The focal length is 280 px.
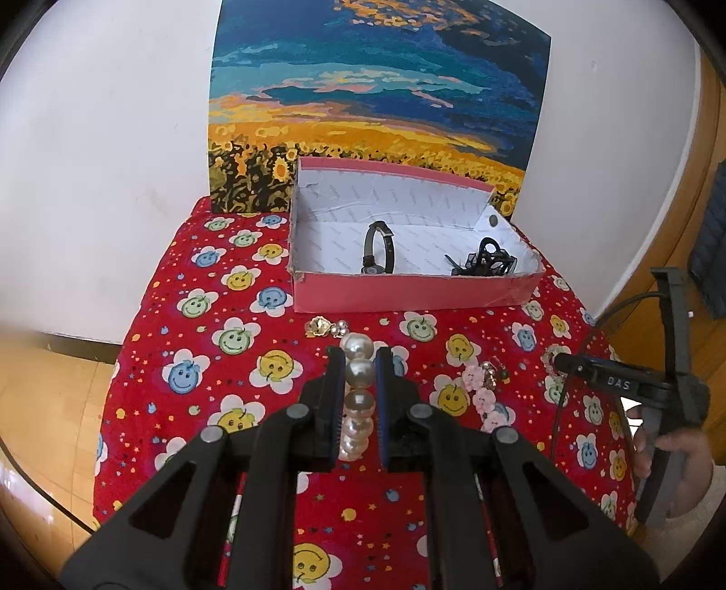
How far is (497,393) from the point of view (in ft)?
0.682

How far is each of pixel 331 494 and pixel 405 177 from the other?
1.123ft

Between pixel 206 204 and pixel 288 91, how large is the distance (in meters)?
0.207

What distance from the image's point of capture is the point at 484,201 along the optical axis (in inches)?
14.54

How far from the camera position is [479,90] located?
0.298m

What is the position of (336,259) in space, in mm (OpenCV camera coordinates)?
(-25, -32, 303)

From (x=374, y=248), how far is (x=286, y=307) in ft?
0.445

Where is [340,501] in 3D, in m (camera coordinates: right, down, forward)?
(-0.011, 0.130, 0.135)

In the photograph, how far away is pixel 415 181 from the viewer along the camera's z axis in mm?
339

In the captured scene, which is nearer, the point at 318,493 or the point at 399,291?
the point at 318,493

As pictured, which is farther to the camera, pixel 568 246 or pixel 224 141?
pixel 568 246

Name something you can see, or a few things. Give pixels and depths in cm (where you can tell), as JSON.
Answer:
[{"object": "gold brooch", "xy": [319, 326], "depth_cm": 23.3}, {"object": "pearl bracelet", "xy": [359, 401]}, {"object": "pink box", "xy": [408, 293], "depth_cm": 24.3}, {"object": "sunflower painting", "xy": [376, 114], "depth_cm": 31.1}, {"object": "pink flower bracelet", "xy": [481, 394]}, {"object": "watch", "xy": [378, 248]}]

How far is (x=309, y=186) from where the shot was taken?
0.324 meters

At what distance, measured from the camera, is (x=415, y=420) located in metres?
0.070

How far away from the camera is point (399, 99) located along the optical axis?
30.2cm

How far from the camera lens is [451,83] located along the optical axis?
29.1 cm

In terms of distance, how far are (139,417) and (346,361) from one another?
0.169 metres

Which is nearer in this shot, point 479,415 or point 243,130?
point 479,415
